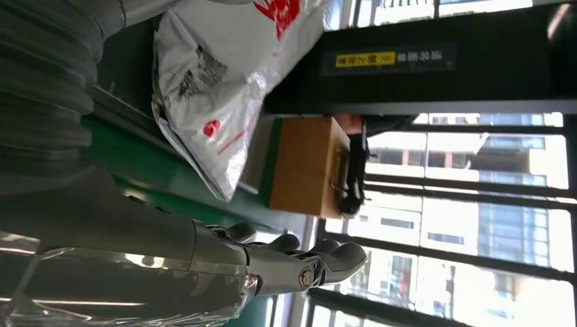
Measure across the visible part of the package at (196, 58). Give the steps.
Physical span ≈ 13.0 cm
Endpoints: (154, 35), (265, 96)
Apparent span = sqrt((265 - 154)^2 + (96 - 35)^2) = 127 px
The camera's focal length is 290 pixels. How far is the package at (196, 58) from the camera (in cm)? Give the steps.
Distance from the camera = focal length * physical span / apparent span = 290 * 13.0 / 127 = 29.7 cm
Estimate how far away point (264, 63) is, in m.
0.327
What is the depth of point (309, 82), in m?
0.502
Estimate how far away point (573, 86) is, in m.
0.352
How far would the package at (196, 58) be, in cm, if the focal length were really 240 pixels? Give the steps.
Distance from the camera = focal length * physical span / apparent span = 240 * 13.0 / 127 = 24.6 cm
